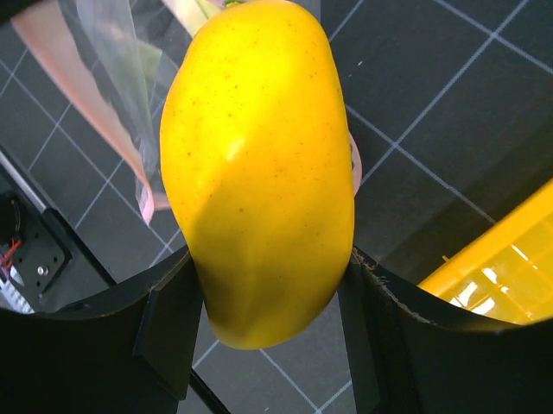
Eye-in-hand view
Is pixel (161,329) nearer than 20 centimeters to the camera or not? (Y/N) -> Y
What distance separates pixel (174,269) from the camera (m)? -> The depth is 0.102 meters.
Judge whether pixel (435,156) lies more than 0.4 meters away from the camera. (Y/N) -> N
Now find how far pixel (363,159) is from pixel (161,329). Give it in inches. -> I'd say 9.2 inches.
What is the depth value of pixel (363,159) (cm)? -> Estimated at 28.5 centimeters.
